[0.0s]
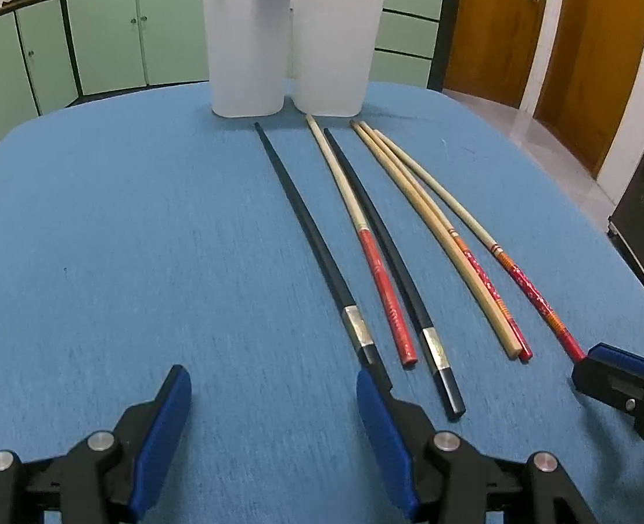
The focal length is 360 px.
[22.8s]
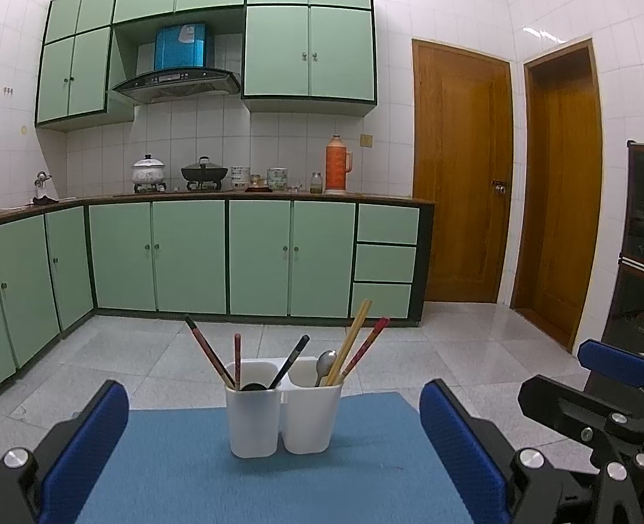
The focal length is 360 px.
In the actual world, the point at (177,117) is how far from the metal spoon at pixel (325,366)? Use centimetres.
244.6

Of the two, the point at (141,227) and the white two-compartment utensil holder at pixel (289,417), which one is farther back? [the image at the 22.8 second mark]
point at (141,227)

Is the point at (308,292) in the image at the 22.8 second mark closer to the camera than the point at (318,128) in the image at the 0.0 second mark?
no

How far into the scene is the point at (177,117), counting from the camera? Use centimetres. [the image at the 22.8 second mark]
232.3

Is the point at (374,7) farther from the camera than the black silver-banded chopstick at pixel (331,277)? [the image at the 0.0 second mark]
yes

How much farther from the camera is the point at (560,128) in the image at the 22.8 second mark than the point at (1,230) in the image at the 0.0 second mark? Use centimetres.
204.3

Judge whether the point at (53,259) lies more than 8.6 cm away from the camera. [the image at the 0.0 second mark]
yes

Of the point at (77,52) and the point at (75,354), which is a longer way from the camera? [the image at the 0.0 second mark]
point at (77,52)

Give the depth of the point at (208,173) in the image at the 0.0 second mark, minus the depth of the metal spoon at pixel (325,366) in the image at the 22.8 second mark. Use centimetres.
-24.8

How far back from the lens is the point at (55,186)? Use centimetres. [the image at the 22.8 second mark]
216.0

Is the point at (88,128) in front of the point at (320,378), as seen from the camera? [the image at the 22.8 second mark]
no

